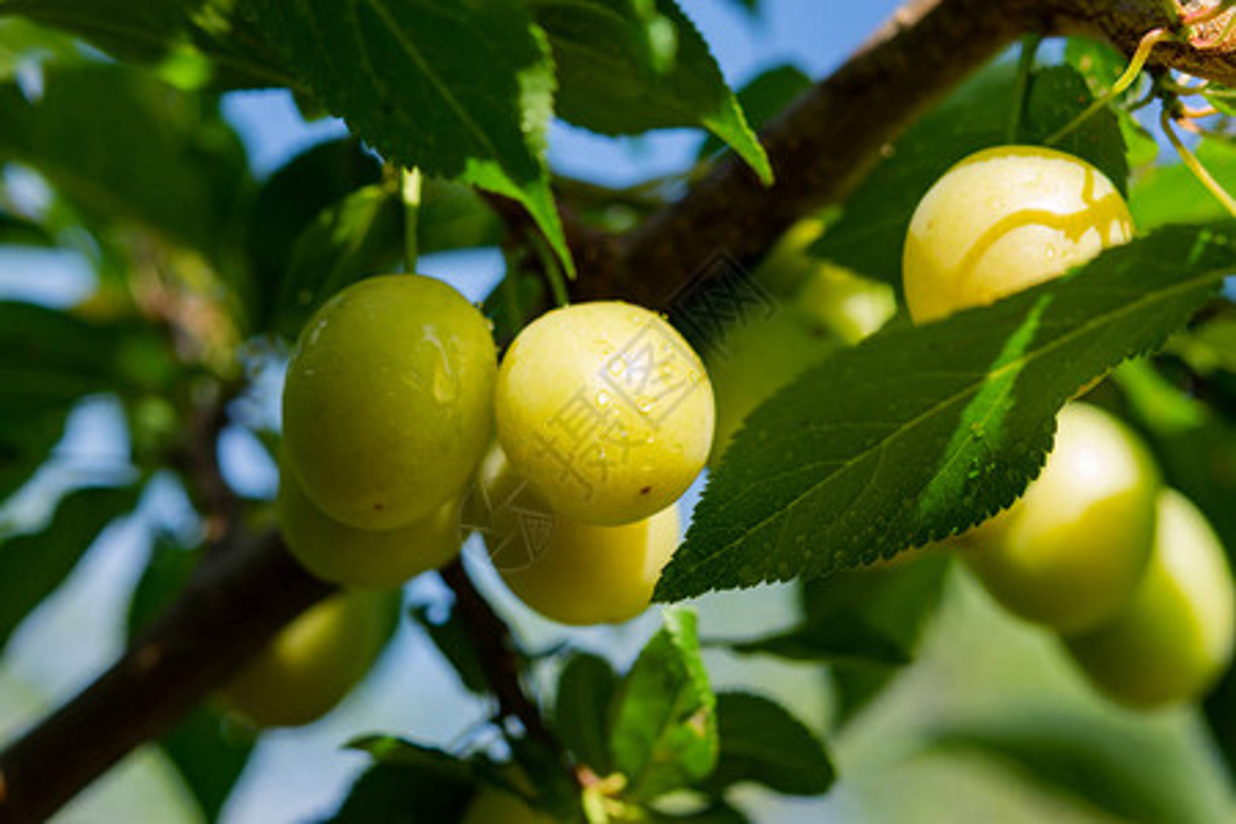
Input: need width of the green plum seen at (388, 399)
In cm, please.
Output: Something like 2.8 centimetres.
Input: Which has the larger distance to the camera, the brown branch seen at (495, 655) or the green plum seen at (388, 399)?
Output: That's the brown branch.
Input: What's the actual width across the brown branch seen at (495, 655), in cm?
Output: I'd put it at 0.7 centimetres.
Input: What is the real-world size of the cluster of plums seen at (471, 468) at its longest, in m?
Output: Probably 0.078 metres.
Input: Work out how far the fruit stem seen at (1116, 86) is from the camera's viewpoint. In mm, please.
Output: I'd say 266 millimetres.
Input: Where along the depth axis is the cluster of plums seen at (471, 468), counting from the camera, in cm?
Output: It's 28.2 centimetres away.
